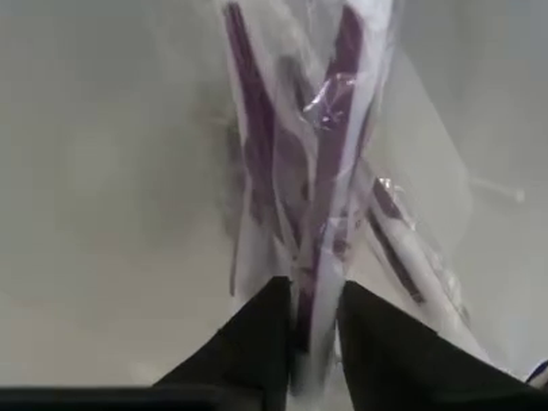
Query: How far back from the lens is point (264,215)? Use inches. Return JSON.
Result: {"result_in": 4.5}
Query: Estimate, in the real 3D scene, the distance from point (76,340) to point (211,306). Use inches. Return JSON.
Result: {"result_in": 1.4}
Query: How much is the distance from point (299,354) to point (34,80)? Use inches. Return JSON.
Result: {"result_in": 3.2}
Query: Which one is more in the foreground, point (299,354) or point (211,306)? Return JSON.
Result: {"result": "point (299,354)"}
